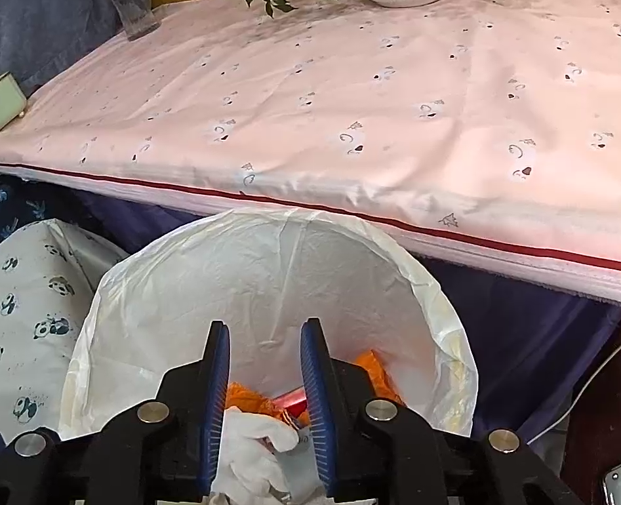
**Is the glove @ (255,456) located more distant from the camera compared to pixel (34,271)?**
no

